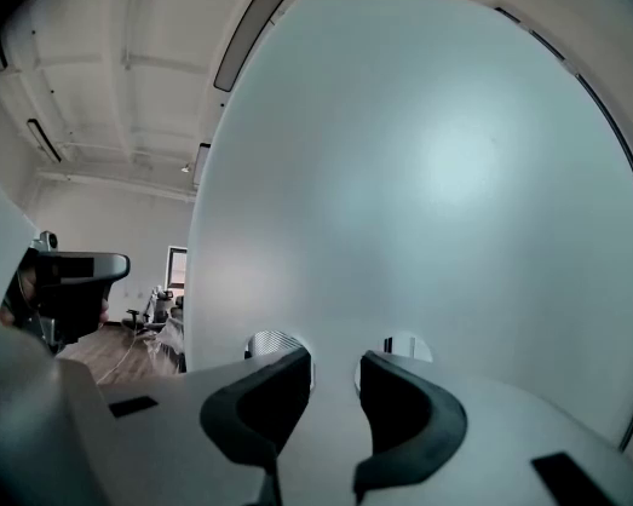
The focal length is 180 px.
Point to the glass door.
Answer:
(437, 190)

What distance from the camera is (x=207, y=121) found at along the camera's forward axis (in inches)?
100.41

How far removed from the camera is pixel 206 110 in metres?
2.328

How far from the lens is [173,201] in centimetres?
371.6

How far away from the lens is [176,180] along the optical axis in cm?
352.9
